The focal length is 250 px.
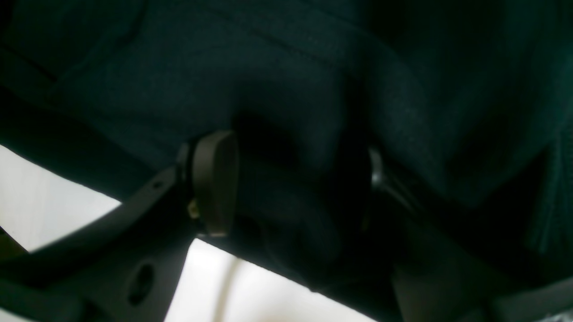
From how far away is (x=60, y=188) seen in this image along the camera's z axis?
0.222 m

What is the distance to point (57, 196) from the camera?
0.225m

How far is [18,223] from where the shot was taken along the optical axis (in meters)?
0.246

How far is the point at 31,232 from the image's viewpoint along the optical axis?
24.4 centimetres

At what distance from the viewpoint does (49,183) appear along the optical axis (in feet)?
0.737

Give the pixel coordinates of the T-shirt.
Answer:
[268,67]
